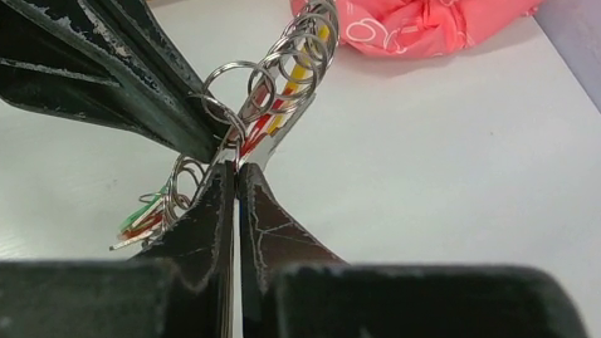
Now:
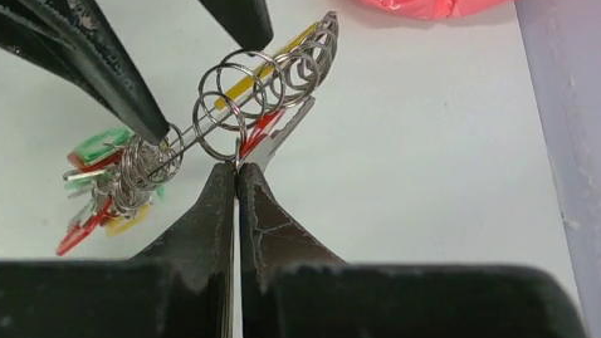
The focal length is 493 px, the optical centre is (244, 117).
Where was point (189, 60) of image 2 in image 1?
hidden
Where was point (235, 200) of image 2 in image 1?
on the gripper
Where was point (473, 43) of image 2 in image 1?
[501, 66]
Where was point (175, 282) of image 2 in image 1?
on the gripper
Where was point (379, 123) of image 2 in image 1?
[422, 168]
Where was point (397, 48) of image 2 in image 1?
[421, 90]
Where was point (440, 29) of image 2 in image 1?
[461, 61]
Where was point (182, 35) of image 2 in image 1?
hidden
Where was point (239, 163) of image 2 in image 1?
on the gripper
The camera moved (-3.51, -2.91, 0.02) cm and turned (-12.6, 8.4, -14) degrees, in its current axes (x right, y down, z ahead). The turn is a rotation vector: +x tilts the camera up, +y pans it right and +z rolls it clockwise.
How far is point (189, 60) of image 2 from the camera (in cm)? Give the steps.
Match in image 1: hidden, so can't triangulate
Depth by eye ≈ 38.0 cm
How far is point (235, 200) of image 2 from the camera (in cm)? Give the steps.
Match in image 1: it moves with the camera, so can't triangulate
Depth by eye ≈ 11.7 cm
